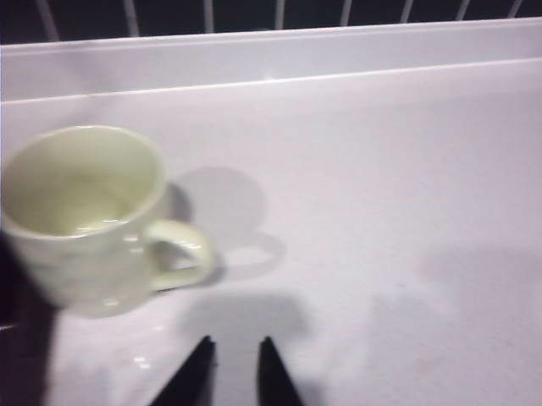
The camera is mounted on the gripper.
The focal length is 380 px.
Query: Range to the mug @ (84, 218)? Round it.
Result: 0.29 metres
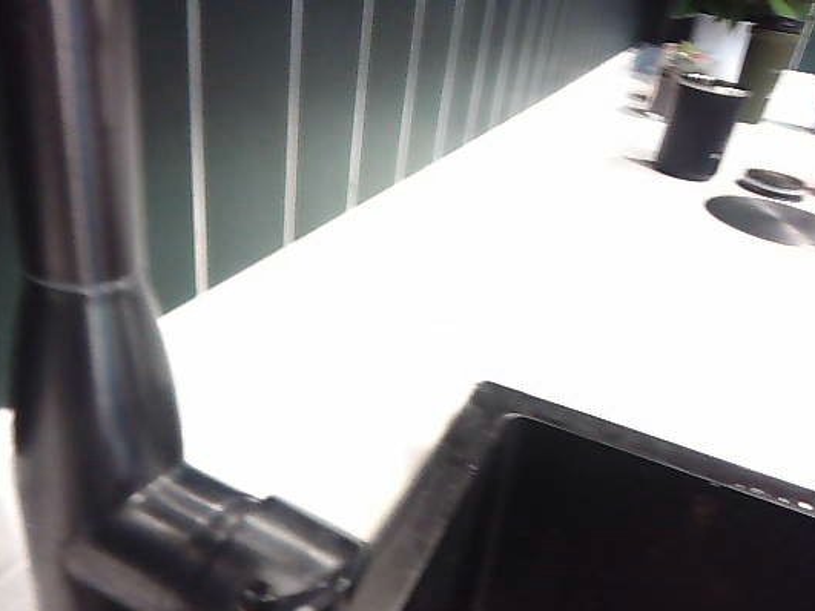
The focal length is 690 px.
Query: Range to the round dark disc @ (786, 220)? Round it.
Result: 0.77 metres
